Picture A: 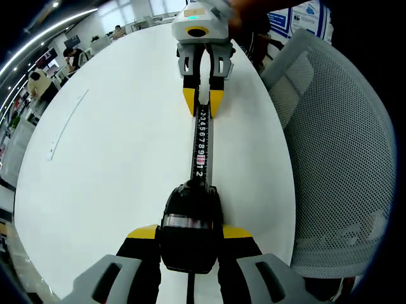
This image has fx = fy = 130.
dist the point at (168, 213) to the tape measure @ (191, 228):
22mm
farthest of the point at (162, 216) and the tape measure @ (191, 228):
the point at (162, 216)
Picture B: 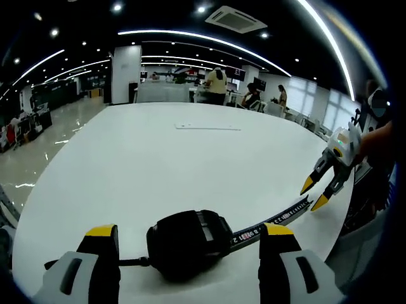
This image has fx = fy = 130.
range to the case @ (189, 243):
88mm
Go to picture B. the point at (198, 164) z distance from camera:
316mm
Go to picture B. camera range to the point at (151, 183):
246mm
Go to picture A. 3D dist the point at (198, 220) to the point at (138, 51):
762mm
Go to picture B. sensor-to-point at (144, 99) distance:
1038mm
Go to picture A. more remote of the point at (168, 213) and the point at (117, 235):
the point at (117, 235)
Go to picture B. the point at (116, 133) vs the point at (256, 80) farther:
the point at (256, 80)
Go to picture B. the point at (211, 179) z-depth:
278mm
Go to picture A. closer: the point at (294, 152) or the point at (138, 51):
the point at (294, 152)
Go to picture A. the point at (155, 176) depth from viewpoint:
190mm
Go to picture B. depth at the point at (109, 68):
3833mm
